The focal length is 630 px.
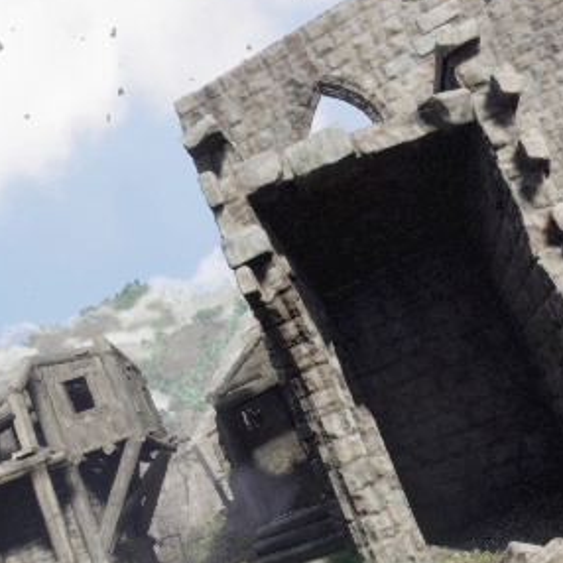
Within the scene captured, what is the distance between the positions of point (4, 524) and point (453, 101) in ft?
47.8

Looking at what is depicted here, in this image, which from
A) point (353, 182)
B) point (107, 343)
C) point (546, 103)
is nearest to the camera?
point (353, 182)

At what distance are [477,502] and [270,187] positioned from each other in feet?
24.6

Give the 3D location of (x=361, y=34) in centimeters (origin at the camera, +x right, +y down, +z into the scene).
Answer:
(149, -486, 1465)

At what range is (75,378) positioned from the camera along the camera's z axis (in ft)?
55.8

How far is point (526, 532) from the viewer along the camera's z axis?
9.50m

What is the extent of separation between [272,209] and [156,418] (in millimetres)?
12973

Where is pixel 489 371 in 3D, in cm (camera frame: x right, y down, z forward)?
(384, 179, 1242)

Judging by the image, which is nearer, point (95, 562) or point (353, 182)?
point (353, 182)

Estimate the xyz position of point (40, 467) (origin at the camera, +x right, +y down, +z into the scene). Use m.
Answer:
(-5.79, 4.43, 13.97)

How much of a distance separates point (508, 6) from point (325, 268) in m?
6.66

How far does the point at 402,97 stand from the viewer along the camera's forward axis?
1411 centimetres

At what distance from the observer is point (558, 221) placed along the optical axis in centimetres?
826

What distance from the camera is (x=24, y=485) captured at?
15.9 m

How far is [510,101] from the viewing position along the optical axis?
8.44 metres

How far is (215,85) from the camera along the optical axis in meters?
15.3

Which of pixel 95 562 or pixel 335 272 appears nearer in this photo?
pixel 335 272

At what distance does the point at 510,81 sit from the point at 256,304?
152 inches

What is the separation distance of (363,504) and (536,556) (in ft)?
6.53

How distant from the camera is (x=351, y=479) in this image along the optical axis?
7.72m

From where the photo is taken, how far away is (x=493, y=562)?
889cm

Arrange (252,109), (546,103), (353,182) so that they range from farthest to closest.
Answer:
(252,109)
(546,103)
(353,182)

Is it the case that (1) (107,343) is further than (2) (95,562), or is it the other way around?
(1) (107,343)
